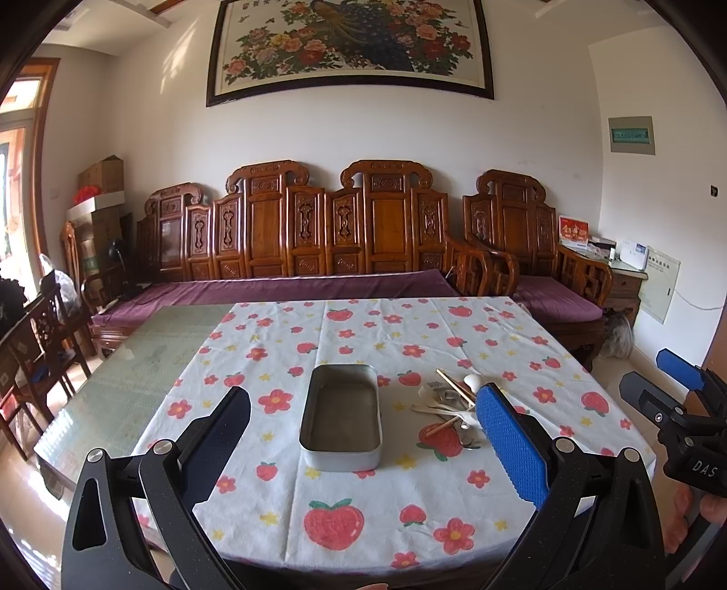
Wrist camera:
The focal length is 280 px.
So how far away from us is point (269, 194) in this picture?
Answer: Point (269, 194) sits about 1.47 meters away.
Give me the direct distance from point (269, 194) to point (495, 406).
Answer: Straight line: 1.66 meters.
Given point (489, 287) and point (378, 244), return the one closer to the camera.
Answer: Going with point (489, 287).
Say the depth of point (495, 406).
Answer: Its depth is about 0.10 meters.
